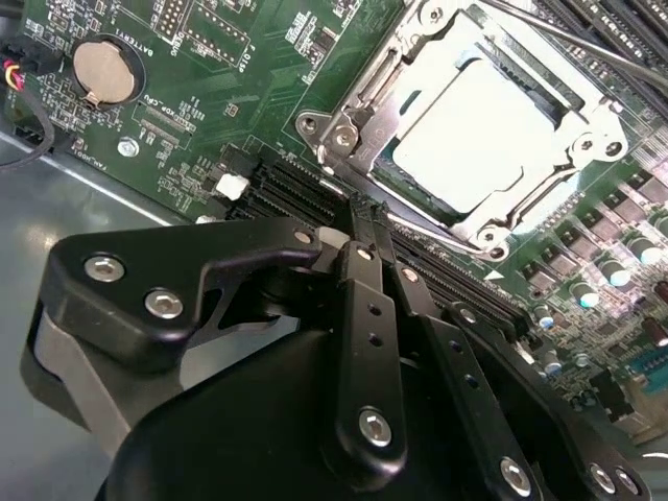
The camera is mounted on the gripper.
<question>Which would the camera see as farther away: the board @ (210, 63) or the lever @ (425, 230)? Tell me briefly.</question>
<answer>The lever is the farther one.</answer>
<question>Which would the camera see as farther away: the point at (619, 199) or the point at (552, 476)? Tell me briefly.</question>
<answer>The point at (619, 199) is the farther one.</answer>
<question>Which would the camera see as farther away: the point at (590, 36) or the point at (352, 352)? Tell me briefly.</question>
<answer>The point at (590, 36) is the farther one.</answer>
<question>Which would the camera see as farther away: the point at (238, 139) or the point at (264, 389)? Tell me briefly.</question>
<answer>The point at (238, 139) is the farther one.</answer>
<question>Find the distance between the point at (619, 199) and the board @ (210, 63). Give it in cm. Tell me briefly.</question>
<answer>15.5 centimetres or so.</answer>
